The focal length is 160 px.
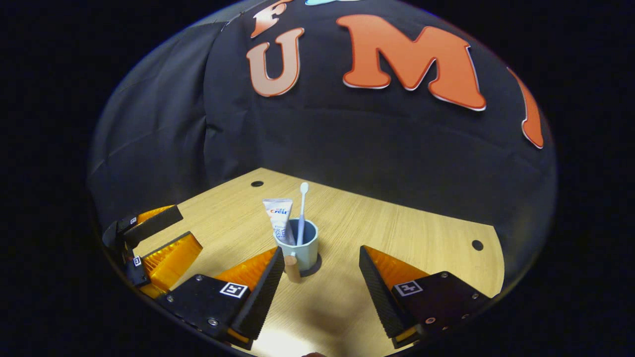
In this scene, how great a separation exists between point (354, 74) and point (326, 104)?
0.403 ft

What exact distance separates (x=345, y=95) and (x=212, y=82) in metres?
0.714

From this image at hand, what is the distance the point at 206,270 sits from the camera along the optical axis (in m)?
0.247

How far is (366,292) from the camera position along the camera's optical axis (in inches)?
8.94

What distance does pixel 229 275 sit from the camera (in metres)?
0.088

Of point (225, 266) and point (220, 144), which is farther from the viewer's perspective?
point (220, 144)

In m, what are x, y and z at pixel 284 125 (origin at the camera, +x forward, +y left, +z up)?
(0.490, 0.114, 0.216)

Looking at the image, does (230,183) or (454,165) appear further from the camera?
(230,183)

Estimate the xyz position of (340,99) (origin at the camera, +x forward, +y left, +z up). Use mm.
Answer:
(341, -54, 233)

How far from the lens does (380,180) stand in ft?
1.435

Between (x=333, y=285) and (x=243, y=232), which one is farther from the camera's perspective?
(x=243, y=232)

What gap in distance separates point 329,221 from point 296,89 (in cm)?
44.1

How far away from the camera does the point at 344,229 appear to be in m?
0.404

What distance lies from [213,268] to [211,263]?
0.80 inches

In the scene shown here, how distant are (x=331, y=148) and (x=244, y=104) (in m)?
0.419

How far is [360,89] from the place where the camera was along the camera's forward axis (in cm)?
29.7

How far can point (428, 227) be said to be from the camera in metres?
0.370

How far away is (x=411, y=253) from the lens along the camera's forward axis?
11.87 inches

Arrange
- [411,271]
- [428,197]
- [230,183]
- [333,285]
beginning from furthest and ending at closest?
[230,183] > [428,197] > [333,285] > [411,271]

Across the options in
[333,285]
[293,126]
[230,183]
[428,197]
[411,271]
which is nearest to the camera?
[411,271]

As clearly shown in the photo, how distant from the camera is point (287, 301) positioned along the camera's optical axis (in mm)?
210

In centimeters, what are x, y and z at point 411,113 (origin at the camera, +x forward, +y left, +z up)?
(27.1, -20.0, 17.0)

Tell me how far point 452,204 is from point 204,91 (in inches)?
48.12
